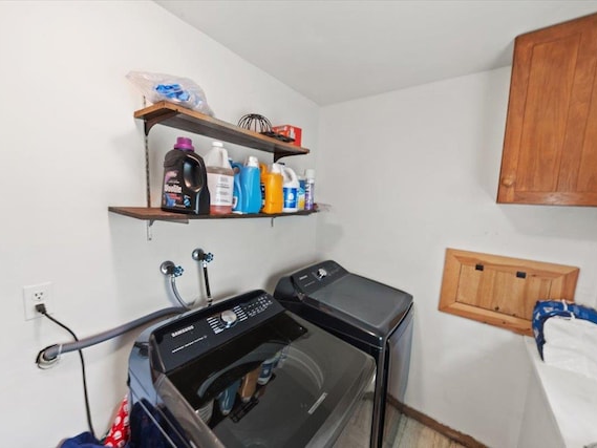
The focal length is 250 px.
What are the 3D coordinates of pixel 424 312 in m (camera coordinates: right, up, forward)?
(0.89, -0.63, 1.83)

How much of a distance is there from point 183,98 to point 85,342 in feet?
3.22

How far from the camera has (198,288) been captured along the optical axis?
53.9 inches

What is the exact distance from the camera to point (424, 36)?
1.25 m

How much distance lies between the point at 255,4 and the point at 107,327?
58.9 inches

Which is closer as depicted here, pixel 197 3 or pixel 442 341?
pixel 197 3

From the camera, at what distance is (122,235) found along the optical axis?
1.04m

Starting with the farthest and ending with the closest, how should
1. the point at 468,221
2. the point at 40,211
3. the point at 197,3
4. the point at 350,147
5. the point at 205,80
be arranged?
the point at 350,147, the point at 468,221, the point at 205,80, the point at 197,3, the point at 40,211

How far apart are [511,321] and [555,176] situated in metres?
0.89

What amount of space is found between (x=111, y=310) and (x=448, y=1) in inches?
73.7

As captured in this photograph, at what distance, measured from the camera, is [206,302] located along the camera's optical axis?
55.1 inches

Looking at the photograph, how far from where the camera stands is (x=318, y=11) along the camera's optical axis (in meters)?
1.10

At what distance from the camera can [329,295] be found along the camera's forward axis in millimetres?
1539

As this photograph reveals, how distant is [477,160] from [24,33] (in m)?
2.16

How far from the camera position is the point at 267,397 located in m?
0.80

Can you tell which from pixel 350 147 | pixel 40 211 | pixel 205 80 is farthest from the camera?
pixel 350 147

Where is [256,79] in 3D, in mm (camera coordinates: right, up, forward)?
(-268, 908, 1572)

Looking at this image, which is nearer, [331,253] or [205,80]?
[205,80]

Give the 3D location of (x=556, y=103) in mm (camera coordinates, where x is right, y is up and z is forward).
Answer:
(1136, 533, 1146)

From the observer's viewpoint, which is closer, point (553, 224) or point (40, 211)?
point (40, 211)

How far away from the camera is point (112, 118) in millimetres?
973

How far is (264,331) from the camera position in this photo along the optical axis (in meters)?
1.11

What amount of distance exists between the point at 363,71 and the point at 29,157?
5.56 ft
